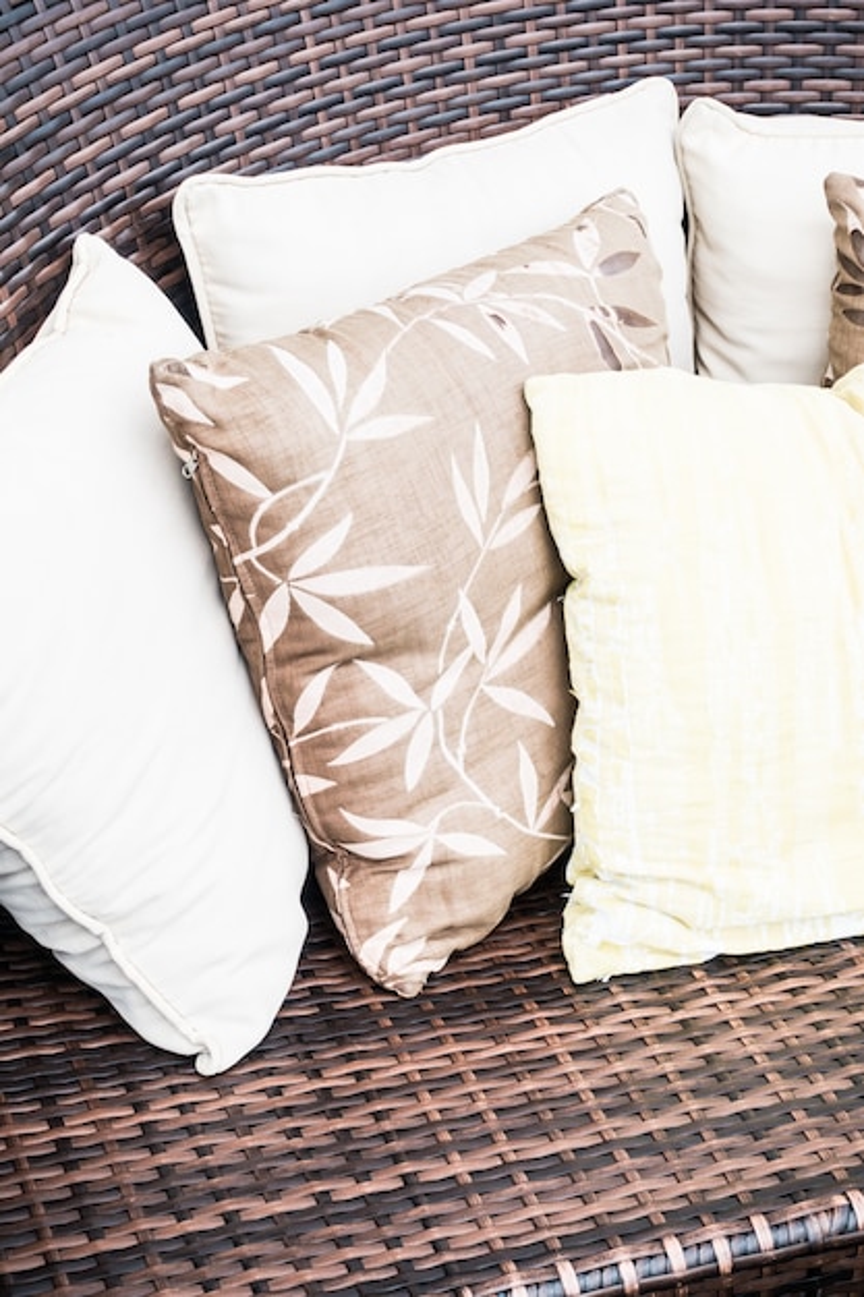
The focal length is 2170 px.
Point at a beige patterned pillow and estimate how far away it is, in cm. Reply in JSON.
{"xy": [415, 572], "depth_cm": 148.5}
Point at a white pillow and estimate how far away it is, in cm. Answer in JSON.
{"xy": [427, 218], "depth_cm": 168.6}
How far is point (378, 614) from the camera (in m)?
1.481
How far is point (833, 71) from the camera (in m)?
1.872
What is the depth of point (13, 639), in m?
1.370
